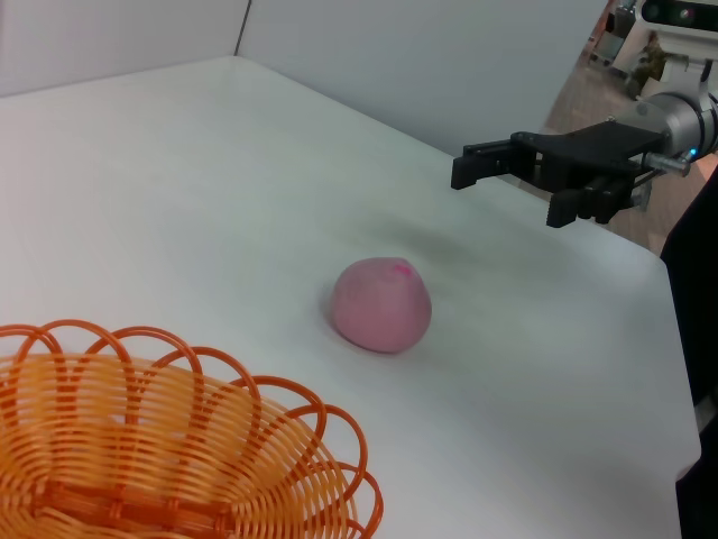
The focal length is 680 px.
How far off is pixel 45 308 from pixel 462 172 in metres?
0.279

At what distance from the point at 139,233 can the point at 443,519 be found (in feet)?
0.872

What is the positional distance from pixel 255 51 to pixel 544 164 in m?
0.527

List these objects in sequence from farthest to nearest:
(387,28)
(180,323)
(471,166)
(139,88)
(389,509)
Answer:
(387,28) → (139,88) → (471,166) → (180,323) → (389,509)

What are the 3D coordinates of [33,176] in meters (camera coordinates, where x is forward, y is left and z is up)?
(0.470, 0.217, 0.065)

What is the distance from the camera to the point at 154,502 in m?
0.285

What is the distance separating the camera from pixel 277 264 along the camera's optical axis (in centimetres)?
48.6

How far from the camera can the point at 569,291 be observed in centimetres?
62.5

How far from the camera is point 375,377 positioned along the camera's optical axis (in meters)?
0.416

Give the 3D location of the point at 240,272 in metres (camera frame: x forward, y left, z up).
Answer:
(0.461, 0.075, 0.000)

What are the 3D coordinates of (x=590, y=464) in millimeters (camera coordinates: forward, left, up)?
(419, -145, -117)

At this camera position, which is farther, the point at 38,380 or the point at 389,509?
the point at 389,509

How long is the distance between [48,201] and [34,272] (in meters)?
0.081

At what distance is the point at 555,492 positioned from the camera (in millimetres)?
387

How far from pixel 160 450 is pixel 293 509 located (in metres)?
0.063

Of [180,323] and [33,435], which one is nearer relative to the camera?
[33,435]

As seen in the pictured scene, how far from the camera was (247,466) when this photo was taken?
0.302m

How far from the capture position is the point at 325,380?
0.397 metres

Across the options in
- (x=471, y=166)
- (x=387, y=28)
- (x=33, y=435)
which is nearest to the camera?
(x=33, y=435)

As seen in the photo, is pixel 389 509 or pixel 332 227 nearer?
pixel 389 509

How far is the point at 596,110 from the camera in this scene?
195.67 inches

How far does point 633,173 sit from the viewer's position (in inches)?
17.30

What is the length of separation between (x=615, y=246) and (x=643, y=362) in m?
0.249
